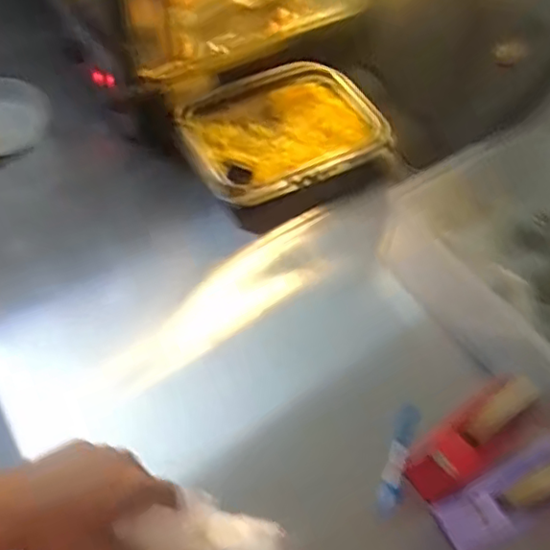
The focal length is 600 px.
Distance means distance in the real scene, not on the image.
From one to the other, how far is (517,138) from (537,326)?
0.880ft

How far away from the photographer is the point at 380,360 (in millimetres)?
910

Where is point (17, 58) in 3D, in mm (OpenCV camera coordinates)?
(-572, -482, 1338)

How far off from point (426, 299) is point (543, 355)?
0.542ft

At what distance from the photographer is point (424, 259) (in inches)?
32.72

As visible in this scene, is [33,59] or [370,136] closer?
[370,136]

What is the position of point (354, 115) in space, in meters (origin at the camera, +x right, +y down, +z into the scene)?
(0.136, -0.271, 1.032)

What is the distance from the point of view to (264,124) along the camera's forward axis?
3.347 ft

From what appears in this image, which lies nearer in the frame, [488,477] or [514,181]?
[488,477]

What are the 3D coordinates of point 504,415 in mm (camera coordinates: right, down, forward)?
(242, 148, 639)

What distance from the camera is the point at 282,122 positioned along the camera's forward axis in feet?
3.37

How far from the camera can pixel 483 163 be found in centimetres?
85.6

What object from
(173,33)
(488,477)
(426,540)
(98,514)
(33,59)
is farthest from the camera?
(33,59)

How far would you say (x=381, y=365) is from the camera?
2.989ft

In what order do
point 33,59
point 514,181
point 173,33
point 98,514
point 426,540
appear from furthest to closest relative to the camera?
1. point 33,59
2. point 173,33
3. point 514,181
4. point 426,540
5. point 98,514

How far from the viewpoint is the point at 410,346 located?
2.893 ft

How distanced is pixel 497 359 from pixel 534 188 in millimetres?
256

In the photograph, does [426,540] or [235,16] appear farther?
[235,16]

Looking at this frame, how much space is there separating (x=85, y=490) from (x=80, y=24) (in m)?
0.99

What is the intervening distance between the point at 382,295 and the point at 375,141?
24.9 cm

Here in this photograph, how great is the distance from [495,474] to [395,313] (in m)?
0.29

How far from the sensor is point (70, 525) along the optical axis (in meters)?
0.42

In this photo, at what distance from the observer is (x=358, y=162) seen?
95.0 cm
